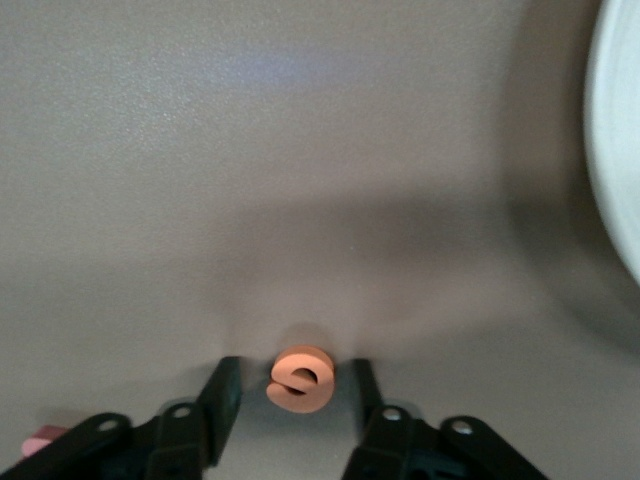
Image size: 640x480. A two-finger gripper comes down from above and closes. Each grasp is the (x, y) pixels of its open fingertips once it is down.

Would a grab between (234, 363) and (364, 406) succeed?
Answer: Yes

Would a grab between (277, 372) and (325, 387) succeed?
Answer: No

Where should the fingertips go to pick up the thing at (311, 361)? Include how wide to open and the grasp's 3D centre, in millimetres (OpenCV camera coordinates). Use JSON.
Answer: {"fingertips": [[243, 368], [359, 386]], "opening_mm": 46, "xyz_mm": [-8, 54, 153]}

